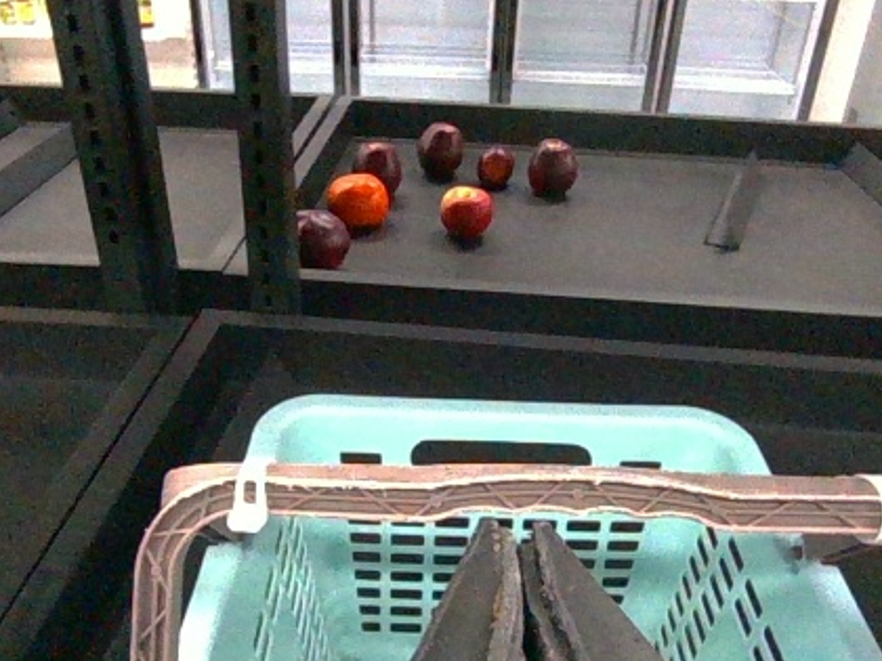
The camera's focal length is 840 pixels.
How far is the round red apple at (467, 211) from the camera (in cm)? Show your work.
Physical size ≈ 7.5 cm
Opposite edges: (467, 187), (467, 240)
Apparent size = 240 - 187 = 53 px
Distance from the camera = focal length * physical size / apparent size = 840 * 7.5 / 53 = 118.9 cm
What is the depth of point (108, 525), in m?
0.59
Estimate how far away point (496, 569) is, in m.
0.09
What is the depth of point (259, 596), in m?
0.39
